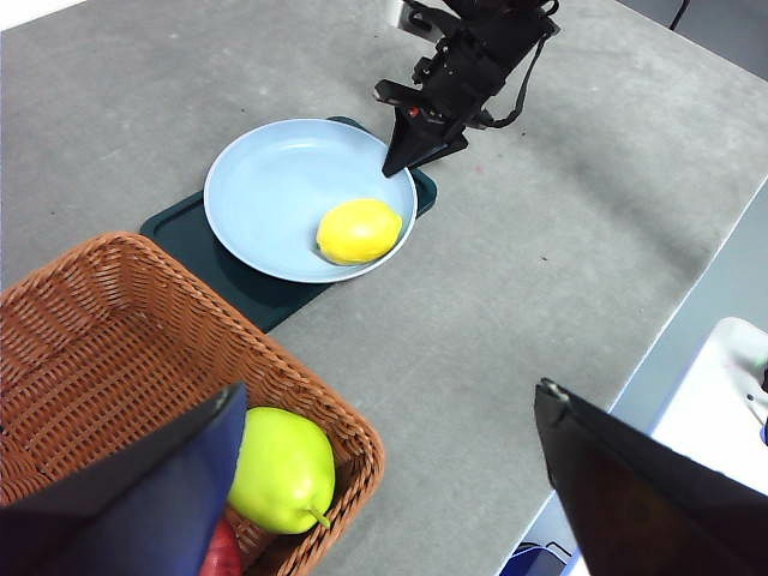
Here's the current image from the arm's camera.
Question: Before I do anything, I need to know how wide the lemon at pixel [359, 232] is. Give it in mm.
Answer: 76 mm

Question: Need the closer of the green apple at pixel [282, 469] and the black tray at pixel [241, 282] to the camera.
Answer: the green apple

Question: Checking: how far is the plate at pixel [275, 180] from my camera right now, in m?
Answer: 0.569 m

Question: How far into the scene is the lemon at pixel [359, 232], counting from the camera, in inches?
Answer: 19.1 in

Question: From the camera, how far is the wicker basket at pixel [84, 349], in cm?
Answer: 43.8 cm

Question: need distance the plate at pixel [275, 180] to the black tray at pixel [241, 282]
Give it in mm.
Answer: 130 mm

